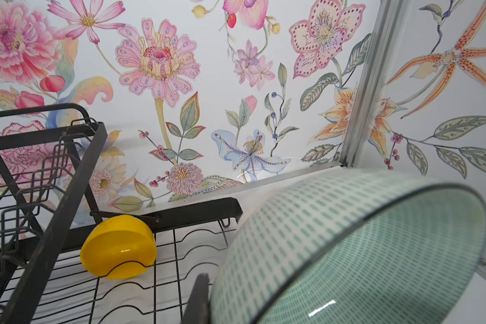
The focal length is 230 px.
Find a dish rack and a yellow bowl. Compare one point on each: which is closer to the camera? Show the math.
Dish rack: pixel (8, 304), depth ≈ 11.8 cm
Yellow bowl: pixel (119, 242), depth ≈ 36.8 cm
Comparison: 11.8 < 36.8
Closer to the camera: dish rack
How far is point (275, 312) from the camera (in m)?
0.123
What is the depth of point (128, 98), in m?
0.444
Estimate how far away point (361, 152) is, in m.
0.637
